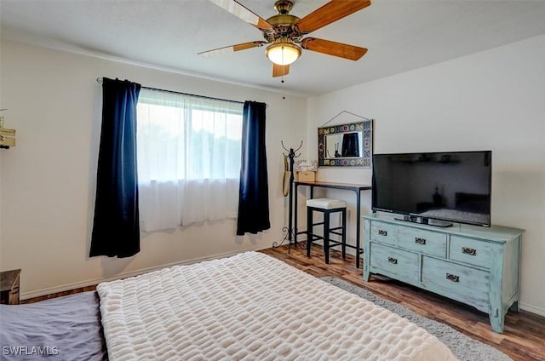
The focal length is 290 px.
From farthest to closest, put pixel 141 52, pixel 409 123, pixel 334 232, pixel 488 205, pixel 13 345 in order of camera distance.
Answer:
pixel 334 232
pixel 409 123
pixel 141 52
pixel 488 205
pixel 13 345

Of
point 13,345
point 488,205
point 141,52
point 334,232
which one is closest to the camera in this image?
point 13,345

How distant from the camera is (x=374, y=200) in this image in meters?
3.38

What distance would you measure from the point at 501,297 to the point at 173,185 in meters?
3.38

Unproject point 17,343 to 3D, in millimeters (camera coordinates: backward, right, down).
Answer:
(-1069, -954, 610)

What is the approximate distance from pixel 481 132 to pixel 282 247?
298cm

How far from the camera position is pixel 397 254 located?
9.75 feet

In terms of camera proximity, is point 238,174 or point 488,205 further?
point 238,174

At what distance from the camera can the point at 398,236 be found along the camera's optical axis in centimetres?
296

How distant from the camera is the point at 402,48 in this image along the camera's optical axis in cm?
277

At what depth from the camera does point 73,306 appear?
145cm

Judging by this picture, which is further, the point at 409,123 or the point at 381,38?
the point at 409,123

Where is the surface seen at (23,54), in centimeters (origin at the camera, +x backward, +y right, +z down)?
(-266, -232, -118)

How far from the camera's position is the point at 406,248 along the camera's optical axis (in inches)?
114

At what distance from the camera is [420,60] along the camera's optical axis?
3.08 metres

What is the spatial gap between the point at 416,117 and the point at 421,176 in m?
0.87

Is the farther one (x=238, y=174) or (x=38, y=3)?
(x=238, y=174)

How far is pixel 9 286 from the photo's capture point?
191 centimetres

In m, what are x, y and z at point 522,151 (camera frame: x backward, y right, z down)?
(-2.59, 2.26, -0.27)

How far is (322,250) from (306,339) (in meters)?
3.31

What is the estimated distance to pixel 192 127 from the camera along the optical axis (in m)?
3.61

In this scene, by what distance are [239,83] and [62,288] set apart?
316 centimetres

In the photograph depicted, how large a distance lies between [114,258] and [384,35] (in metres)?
3.54
